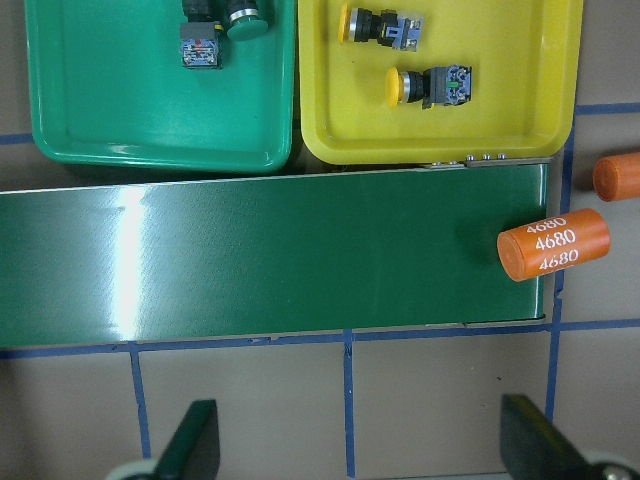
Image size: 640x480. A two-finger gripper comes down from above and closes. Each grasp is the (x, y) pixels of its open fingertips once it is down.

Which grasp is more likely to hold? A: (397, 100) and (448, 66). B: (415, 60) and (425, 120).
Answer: B

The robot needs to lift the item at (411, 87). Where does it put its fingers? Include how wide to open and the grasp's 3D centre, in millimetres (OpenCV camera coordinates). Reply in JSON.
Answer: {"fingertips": [[425, 120], [427, 59]], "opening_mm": 59, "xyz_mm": [104, -150, 465]}

